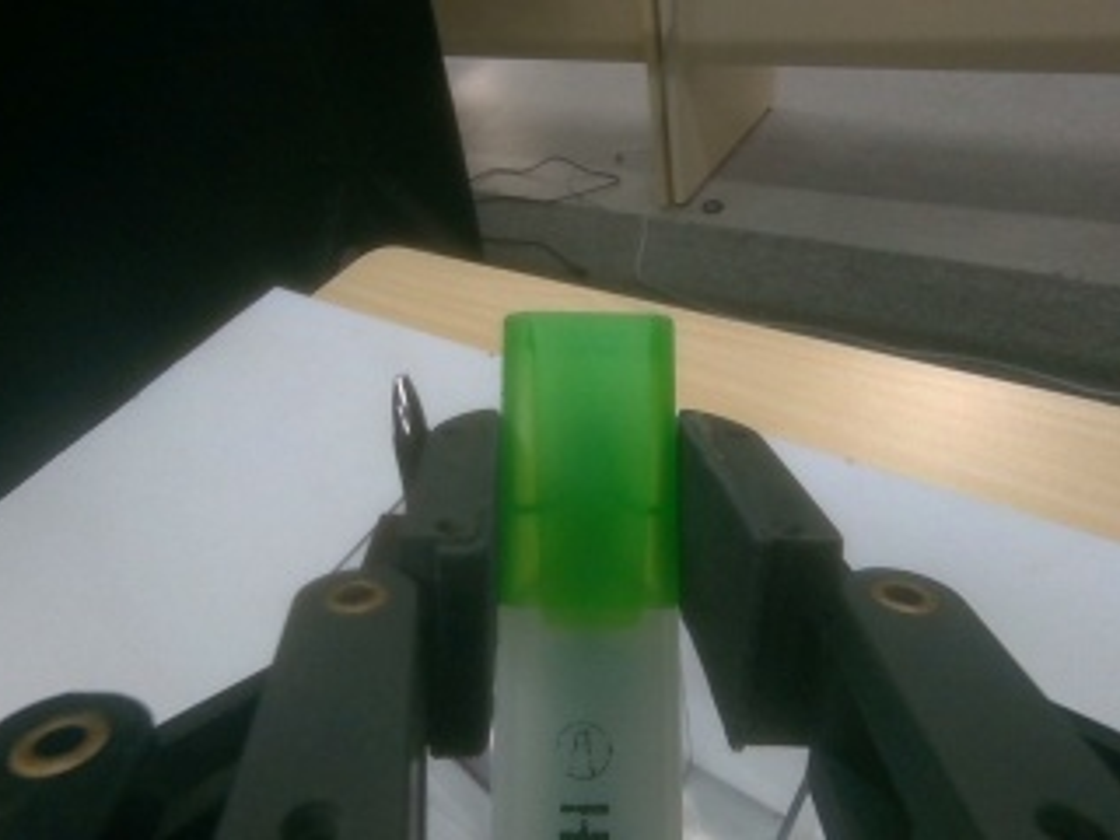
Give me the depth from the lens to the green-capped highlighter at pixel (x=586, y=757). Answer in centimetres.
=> around 7.9 cm
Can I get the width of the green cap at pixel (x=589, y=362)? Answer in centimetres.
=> around 2.0 cm
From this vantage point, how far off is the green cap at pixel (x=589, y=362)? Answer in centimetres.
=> around 8.6 cm
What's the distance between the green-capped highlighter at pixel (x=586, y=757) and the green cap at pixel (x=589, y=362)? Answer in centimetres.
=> around 4.2 cm
